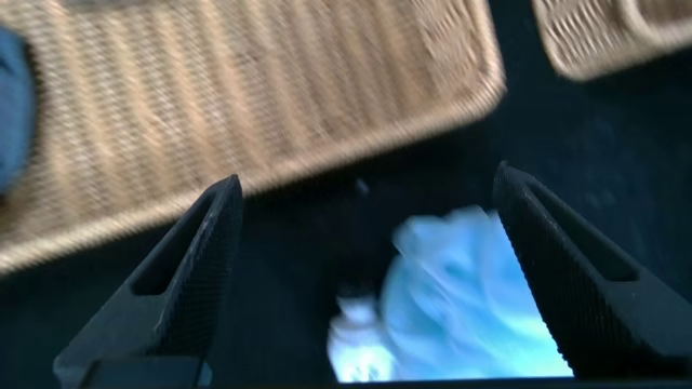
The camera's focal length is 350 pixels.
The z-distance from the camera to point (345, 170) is 24.7 cm.
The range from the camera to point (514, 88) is 26.8 cm.
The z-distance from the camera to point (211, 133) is 22.5 cm.
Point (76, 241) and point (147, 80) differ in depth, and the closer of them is point (76, 241).
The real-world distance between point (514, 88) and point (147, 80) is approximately 26.0 cm.
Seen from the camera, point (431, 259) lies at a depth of 19.9 cm.
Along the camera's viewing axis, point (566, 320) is 8.4 cm out.
